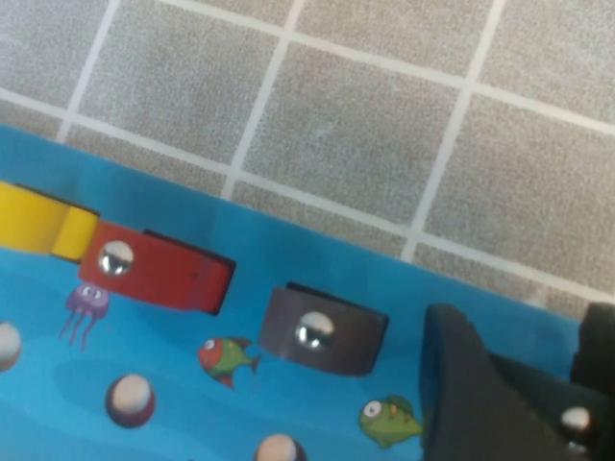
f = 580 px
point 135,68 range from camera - 16.4 cm
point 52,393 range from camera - 14.8 cm
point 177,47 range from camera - 16.3 cm
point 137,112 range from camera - 16.2 cm
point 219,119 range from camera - 15.9 cm
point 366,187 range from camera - 15.1 cm
